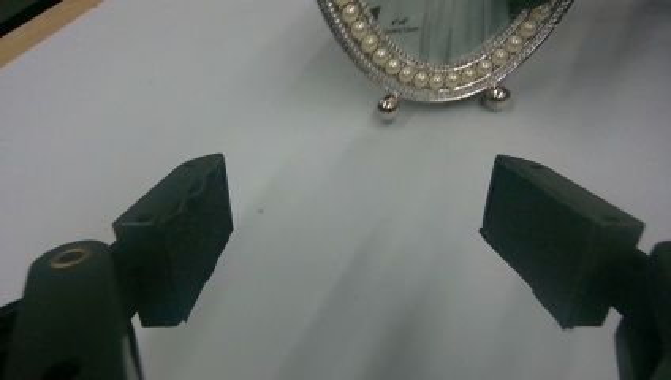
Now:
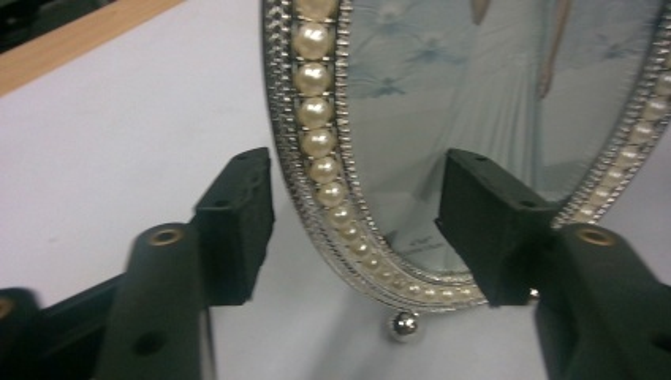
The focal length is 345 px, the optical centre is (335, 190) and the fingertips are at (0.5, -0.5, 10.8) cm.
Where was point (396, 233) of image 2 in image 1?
[380, 9]
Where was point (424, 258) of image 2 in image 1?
[404, 43]
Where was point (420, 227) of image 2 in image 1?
[398, 6]
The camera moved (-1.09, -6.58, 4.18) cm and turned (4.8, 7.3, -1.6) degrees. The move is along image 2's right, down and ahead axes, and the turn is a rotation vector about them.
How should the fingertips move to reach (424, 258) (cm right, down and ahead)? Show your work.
In image 1: (404, 43)
Lens distortion: small
Corrected for the turn = (404, 43) rotated by (-4.8, -7.3, 1.6) degrees = (361, 80)
Parallax in y = 80 - 258 = -178 px
Pixels from centre = 80 - 190 = -110 px
Depth = (focal length * move down - pixels from centre * move ahead) / parallax = (345 * (-6.58) - (-110) * 4.18) / (-178) = (-2270.1 - (-459.8)) / (-178) = -1810.3 / (-178) = 10.2 cm
Right of the camera = (x - centre x) * depth / focal length = (424 - 335) * 10.2 / 345 = 2.6 cm
Down from the camera = (y - centre y) * depth / focal length = (258 - 190) * 10.2 / 345 = 2.0 cm
From the fingertips = (right, down, depth) - fingertips = (2.6, 2.0, 10.2) - (0.5, -0.5, 10.8) = (2.1, 2.5, -0.6) cm
If I closed now, would that point be between the fingertips? no
